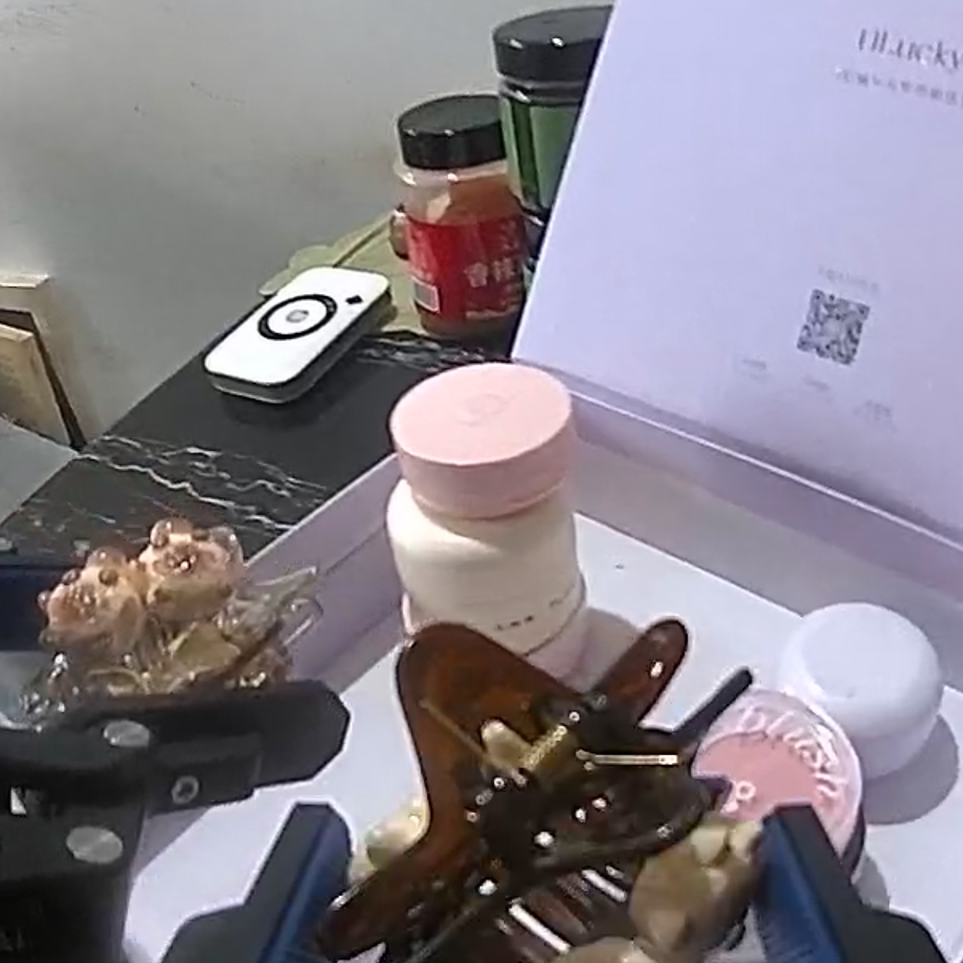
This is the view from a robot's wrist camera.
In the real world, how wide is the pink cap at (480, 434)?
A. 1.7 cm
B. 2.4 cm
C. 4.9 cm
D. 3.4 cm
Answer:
C
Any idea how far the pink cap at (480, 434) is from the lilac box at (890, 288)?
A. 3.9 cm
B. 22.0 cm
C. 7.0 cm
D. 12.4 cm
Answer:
D
